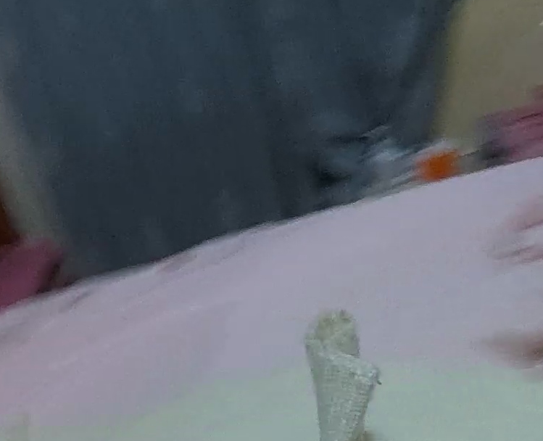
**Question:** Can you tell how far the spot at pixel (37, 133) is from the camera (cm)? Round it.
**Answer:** 149 cm.

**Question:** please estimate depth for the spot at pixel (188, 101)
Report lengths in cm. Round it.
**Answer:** 147 cm.

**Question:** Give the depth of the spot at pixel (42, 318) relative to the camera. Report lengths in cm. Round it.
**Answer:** 50 cm.

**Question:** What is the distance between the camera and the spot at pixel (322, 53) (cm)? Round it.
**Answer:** 142 cm.

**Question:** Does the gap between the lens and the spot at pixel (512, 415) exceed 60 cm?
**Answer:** No.

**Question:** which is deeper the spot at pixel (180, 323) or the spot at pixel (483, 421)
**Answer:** The spot at pixel (180, 323).

